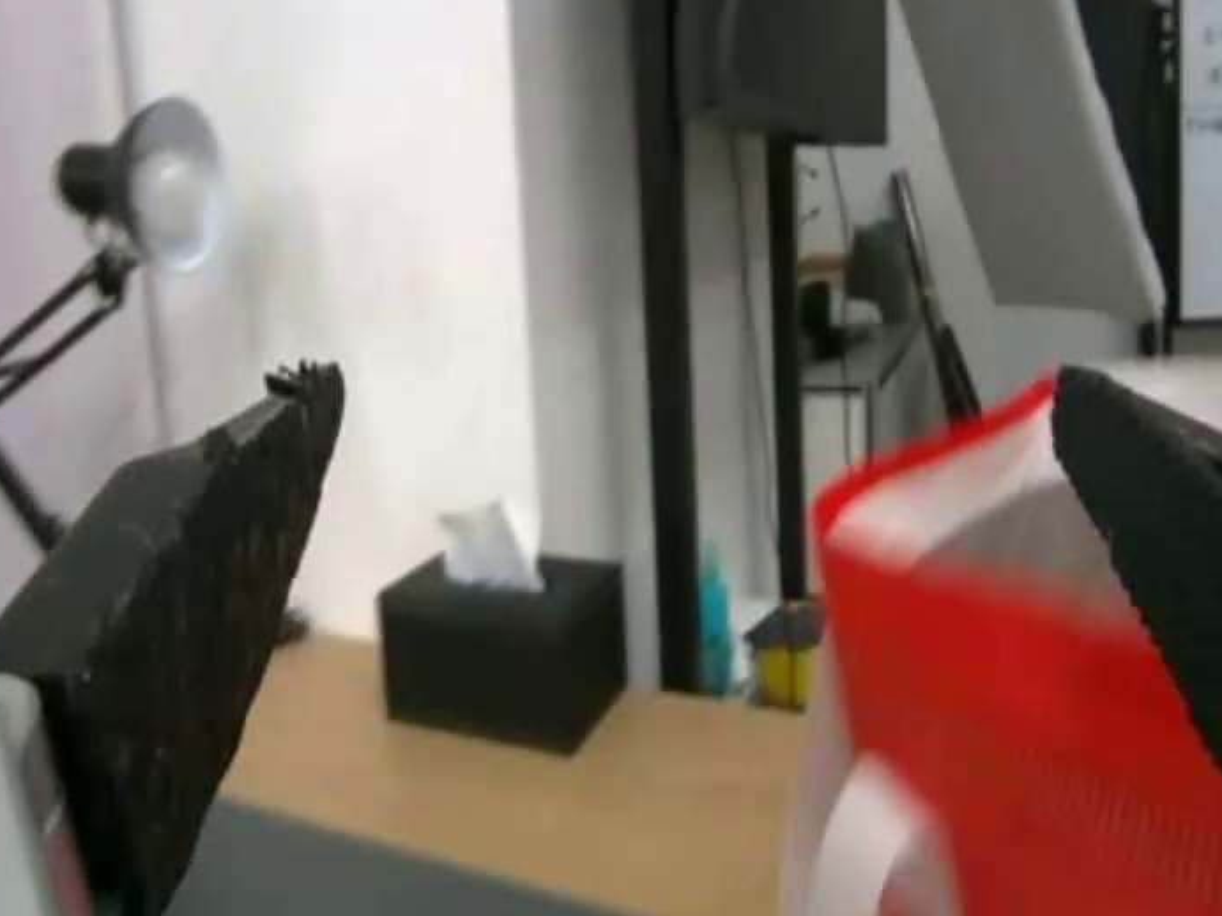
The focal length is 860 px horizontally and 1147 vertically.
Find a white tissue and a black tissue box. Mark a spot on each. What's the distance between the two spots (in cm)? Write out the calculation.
White tissue: at (496, 538), depth ≈ 79.4 cm
Black tissue box: at (513, 665), depth ≈ 74.4 cm
Difference in the image plane ≈ 8.0 cm
Depth difference = 79.4 − 74.4 = 5.0 cm
Distance = √(difference in the image plane² + depth difference²) = √(8.0² + 5.0²) = 9.4 cm
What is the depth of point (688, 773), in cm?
70.0
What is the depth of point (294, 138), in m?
0.942
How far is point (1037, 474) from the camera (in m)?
0.295
